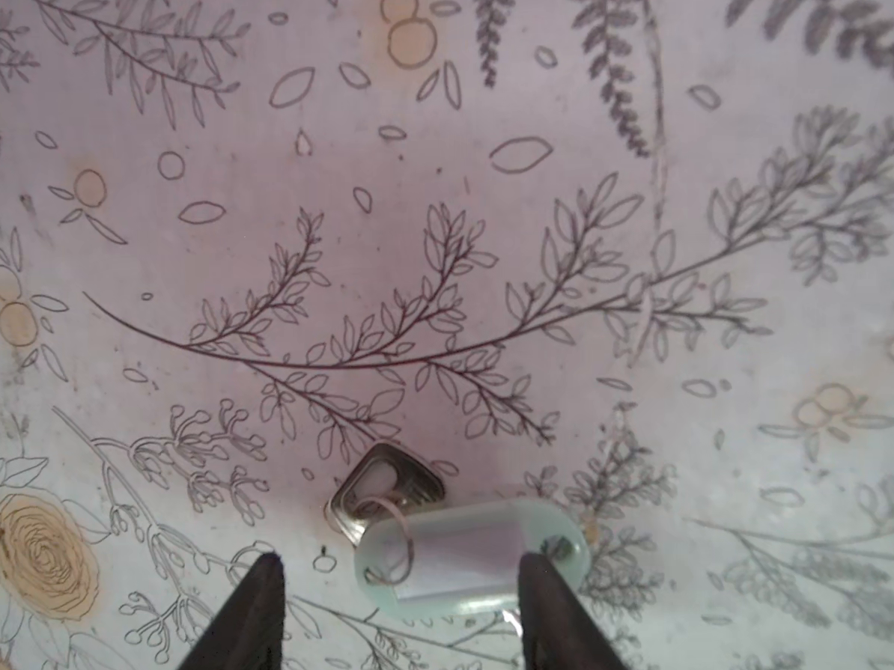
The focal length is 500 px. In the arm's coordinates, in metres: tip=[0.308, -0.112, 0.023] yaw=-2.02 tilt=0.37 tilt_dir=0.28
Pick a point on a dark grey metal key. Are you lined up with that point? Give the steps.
Dark grey metal key: at (389, 484)
Where the gripper would land: (410, 550)
Gap right in the picture ≈ -0.007 m
Gap up in the picture ≈ 0.009 m
Picture right, in the arm's axes = (cos(yaw), sin(yaw)) = (cos(-2.02), sin(-2.02)) = (-0.434, -0.901)
Picture up, in the arm's axes = (-sin(yaw), cos(yaw)) = (0.901, -0.434)
Move = gap right × picture right + gap up × picture up = -0.007 × (-0.434, -0.901) + 0.009 × (0.901, -0.434) = (0.011, 0.002) m
New position = tip + move = (0.308, -0.112) + (0.011, 0.002) = (0.319, -0.110) m
Distance to move = √(0.011² + 0.002²) = 0.011 m
Lined up (within 0.02 m)? 0.011 < 0.02, so yes
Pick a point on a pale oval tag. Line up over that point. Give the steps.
Pale oval tag: at (472, 558)
Where the gripper would land: (410, 550)
Gap right in the picture ≈ 0.013 m
Gap up in the picture ≈ 0.001 m
Picture right, in the arm's axes = (cos(yaw), sin(yaw)) = (cos(-2.02), sin(-2.02)) = (-0.434, -0.901)
Picture up, in the arm's axes = (-sin(yaw), cos(yaw)) = (0.901, -0.434)
Move = gap right × picture right + gap up × picture up = 0.013 × (-0.434, -0.901) + 0.001 × (0.901, -0.434) = (-0.005, -0.012) m
New position = tip + move = (0.308, -0.112) + (-0.005, -0.012) = (0.303, -0.124) m
Distance to move = √((-0.005)² + (-0.012)²) = 0.013 m
Already lined up (within 0.02 m)? 0.013 < 0.02, so yes
